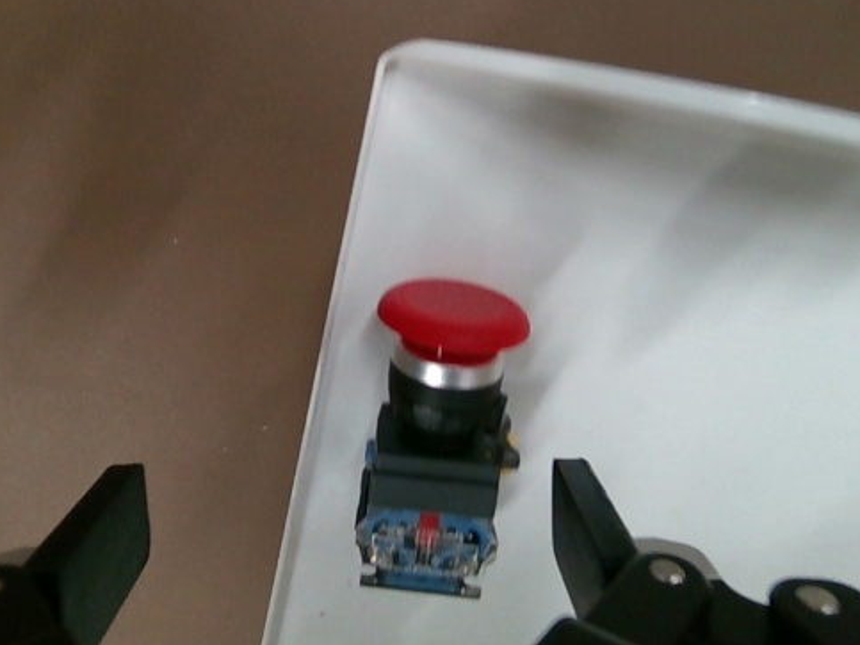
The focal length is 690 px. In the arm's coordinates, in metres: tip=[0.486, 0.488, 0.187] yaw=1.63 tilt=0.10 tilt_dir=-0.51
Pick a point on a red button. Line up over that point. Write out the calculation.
Red button: pixel (453, 321)
Spot straight below the gripper: (362, 409)
Error right in the image: about 0.025 m
Error up in the image: about 0.031 m
Image right, in the arm's axes = (cos(yaw), sin(yaw)) = (cos(1.63), sin(1.63)) = (-0.059, 0.998)
Image up, in the arm's axes = (-sin(yaw), cos(yaw)) = (-0.998, -0.059)
Move = error right * image right + error up * image up = 0.025 * (-0.059, 0.998) + 0.031 * (-0.998, -0.059) = (-0.032, 0.023) m
New position = tip + move = (0.486, 0.488) + (-0.032, 0.023) = (0.454, 0.511) m
Length of the move = sqrt((-0.032)^2 + 0.023^2) = 0.039 m
Lined up before the move (within 0.02 m)? 0.039 >= 0.02, so no
